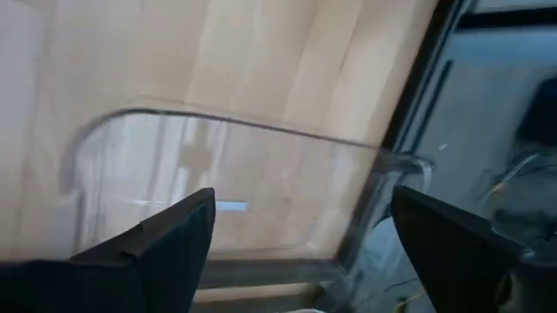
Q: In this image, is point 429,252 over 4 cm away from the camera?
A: Yes
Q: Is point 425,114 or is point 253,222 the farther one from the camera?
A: Point 425,114
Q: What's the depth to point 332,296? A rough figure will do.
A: 39 cm
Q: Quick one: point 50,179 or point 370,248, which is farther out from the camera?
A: Point 370,248
